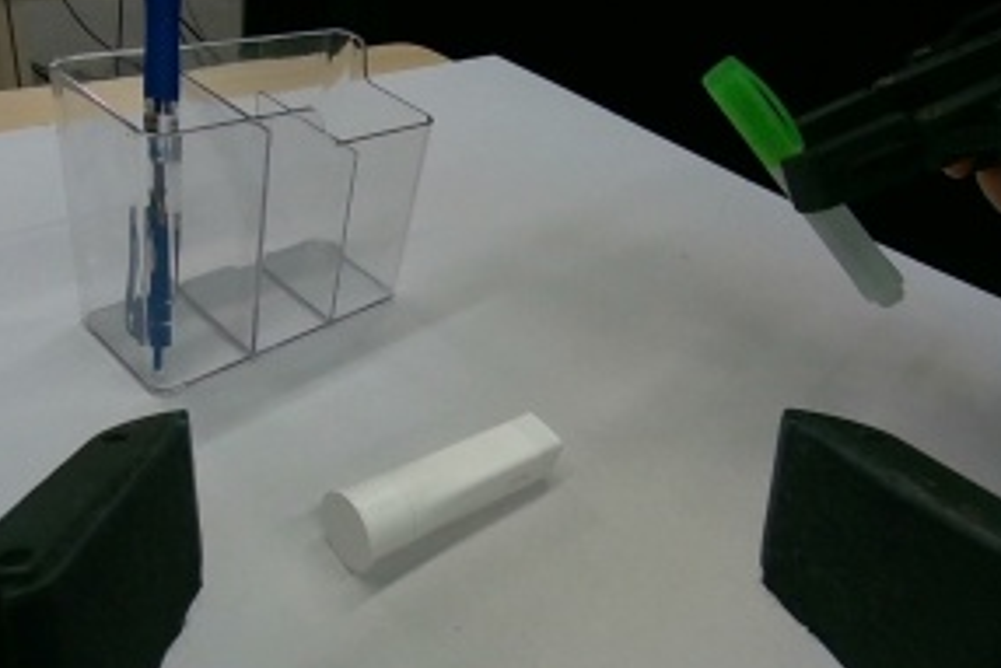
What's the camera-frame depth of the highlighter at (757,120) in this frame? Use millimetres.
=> Around 285 mm.
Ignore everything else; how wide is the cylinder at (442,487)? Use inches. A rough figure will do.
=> That'd be about 1 in.
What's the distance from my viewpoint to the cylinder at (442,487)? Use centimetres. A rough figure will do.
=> Approximately 24 cm.
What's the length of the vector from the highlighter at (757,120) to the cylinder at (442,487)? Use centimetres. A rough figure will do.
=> Best guess: 18 cm.
